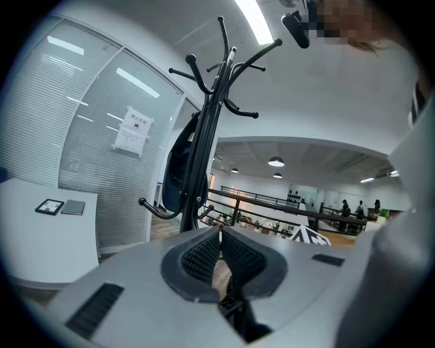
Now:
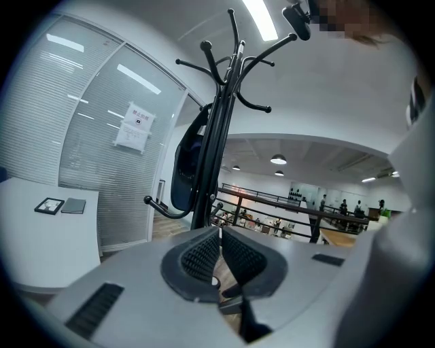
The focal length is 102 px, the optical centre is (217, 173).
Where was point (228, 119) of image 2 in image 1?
[214, 127]
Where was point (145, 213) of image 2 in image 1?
[143, 216]
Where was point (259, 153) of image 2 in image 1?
[258, 156]
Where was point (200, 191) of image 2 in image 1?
[188, 194]
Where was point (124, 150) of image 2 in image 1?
[123, 153]
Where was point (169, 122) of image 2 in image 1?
[167, 125]
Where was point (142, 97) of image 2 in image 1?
[140, 101]
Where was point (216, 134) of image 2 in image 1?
[203, 142]
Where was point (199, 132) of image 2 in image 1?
[189, 139]
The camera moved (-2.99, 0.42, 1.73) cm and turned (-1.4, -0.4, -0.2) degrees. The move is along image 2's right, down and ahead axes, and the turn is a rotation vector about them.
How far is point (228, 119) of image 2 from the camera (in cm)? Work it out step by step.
In image 1: (214, 127)
Lens distortion: too large to triangulate
Estimated depth ≈ 21.9 cm
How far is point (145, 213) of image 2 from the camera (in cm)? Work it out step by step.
In image 1: (143, 216)
Lens distortion: too large to triangulate
Estimated depth ≈ 115.7 cm
